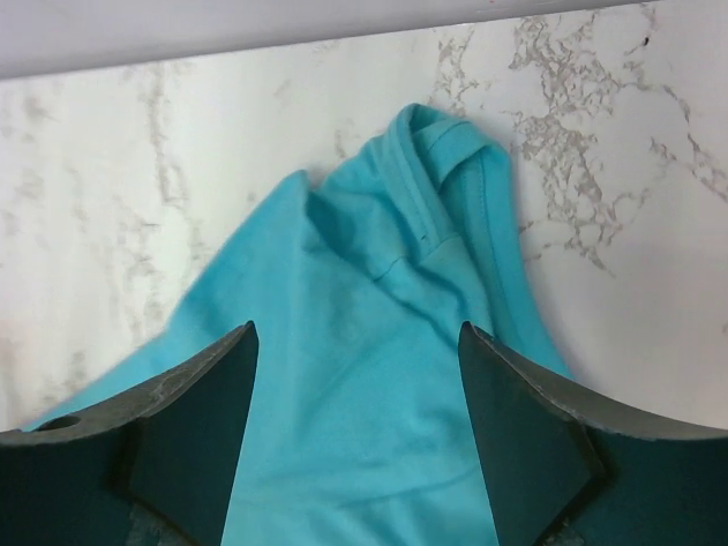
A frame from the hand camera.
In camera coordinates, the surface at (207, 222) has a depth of 28.8 cm.
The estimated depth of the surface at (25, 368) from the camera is 38.0 cm.
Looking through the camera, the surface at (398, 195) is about 21.0 cm away.
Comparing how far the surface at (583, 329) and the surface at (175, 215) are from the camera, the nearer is the surface at (583, 329).
